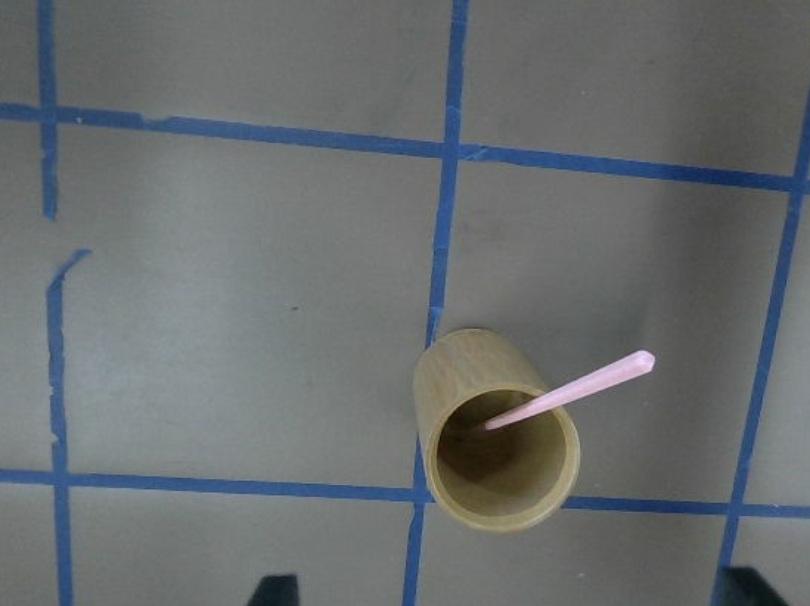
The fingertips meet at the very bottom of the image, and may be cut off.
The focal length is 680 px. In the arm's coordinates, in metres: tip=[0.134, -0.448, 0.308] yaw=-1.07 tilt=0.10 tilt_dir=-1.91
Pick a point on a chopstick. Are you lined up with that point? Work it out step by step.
Chopstick: pixel (568, 391)
Spot straight below the gripper: (452, 386)
Error right in the image ≈ 0.050 m
Error up in the image ≈ 0.008 m
Image right, in the arm's axes = (cos(yaw), sin(yaw)) = (cos(-1.07), sin(-1.07)) = (0.480, -0.877)
Image up, in the arm's axes = (-sin(yaw), cos(yaw)) = (0.877, 0.480)
Move = error right × image right + error up × image up = 0.050 × (0.480, -0.877) + 0.008 × (0.877, 0.480) = (0.031, -0.040) m
Target = tip + move = (0.134, -0.448) + (0.031, -0.040) = (0.165, -0.488) m
Distance to move = √(0.031² + (-0.040)²) = 0.051 m
Lined up (within 0.02 m)? 0.051 ≥ 0.02, so no
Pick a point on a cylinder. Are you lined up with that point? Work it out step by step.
Cylinder: pixel (497, 453)
Spot straight below the gripper: (452, 386)
Error right in the image ≈ 0.032 m
Error up in the image ≈ -0.061 m
Image right, in the arm's axes = (cos(yaw), sin(yaw)) = (cos(-1.07), sin(-1.07)) = (0.480, -0.877)
Image up, in the arm's axes = (-sin(yaw), cos(yaw)) = (0.877, 0.480)
Move = error right × image right + error up × image up = 0.032 × (0.480, -0.877) + (-0.061) × (0.877, 0.480) = (-0.038, -0.057) m
Target = tip + move = (0.134, -0.448) + (-0.038, -0.057) = (0.096, -0.505) m
Distance to move = √((-0.038)² + (-0.057)²) = 0.069 m
Lined up (within 0.02 m)? 0.069 ≥ 0.02, so no
